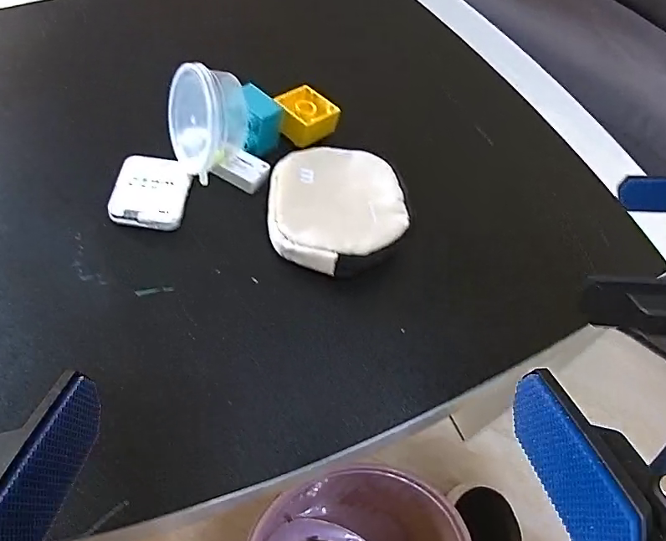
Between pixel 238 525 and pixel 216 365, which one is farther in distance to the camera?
pixel 238 525

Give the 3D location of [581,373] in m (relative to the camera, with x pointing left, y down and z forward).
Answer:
(-0.447, 0.188, 0.837)

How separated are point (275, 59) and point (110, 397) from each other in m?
0.29

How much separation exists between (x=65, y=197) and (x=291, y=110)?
0.15 m

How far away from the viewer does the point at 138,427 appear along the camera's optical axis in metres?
0.20

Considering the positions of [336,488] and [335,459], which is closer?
[335,459]

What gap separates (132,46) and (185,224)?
191mm

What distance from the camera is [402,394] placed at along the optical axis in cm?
23.8

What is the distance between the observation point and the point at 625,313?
0.15 m

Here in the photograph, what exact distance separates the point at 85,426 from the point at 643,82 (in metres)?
0.78

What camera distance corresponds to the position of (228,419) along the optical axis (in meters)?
0.21

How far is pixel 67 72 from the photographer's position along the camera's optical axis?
31.9 centimetres

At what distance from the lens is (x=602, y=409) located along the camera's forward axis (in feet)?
2.62

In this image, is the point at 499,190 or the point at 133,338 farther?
the point at 499,190

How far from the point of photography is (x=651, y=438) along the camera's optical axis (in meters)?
0.79

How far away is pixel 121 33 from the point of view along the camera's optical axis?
0.36 metres

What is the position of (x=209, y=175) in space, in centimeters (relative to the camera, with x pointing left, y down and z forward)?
(7.2, -5.5, 29.1)
